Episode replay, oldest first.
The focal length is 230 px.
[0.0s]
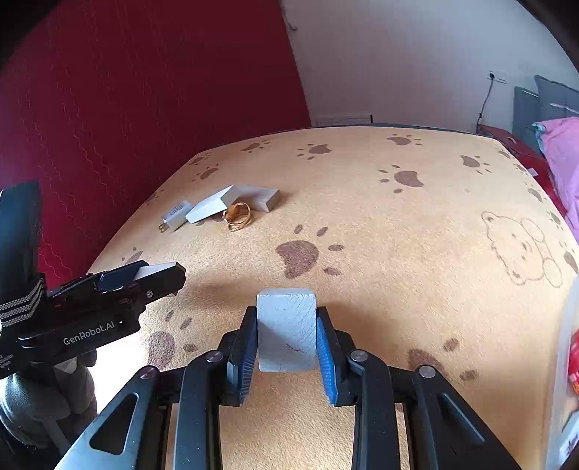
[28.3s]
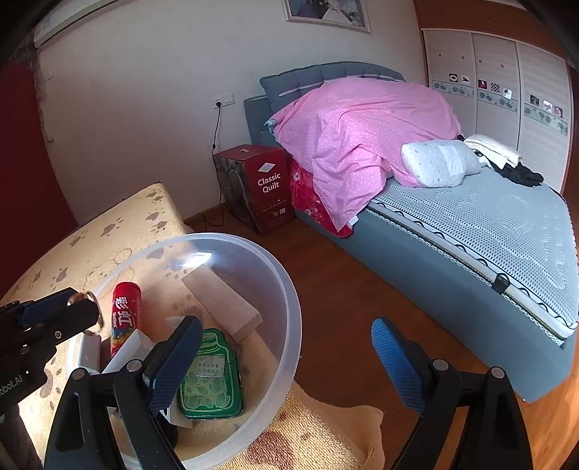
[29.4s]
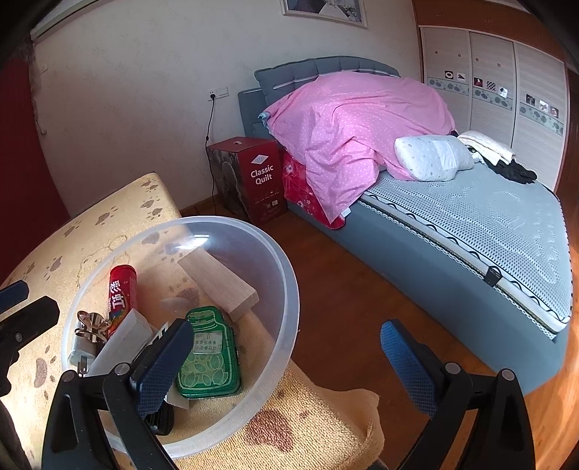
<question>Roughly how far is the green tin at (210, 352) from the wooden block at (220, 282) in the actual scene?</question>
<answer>Approx. 6.7 cm</answer>
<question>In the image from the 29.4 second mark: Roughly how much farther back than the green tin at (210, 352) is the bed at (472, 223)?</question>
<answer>Approx. 57.2 cm</answer>
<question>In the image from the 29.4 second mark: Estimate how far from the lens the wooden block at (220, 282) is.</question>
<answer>Approx. 18.1 cm</answer>
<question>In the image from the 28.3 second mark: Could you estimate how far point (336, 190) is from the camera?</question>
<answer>Approx. 107.7 cm</answer>
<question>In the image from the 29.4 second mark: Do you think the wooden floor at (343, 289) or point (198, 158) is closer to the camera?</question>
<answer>The wooden floor at (343, 289)</answer>
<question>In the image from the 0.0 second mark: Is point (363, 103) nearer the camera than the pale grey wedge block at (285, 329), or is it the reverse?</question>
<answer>The pale grey wedge block at (285, 329)</answer>
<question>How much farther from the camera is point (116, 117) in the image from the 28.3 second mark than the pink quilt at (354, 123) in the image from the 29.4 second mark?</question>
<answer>19.5 cm</answer>
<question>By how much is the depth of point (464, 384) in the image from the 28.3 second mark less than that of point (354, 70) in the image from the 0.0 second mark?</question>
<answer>113.1 cm</answer>
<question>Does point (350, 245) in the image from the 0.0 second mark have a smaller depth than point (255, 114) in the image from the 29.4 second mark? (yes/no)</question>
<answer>Yes</answer>
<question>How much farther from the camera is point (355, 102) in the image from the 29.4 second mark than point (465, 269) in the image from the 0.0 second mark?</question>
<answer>80.5 cm</answer>
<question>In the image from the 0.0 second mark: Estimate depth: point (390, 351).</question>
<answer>Approx. 12.4 cm</answer>
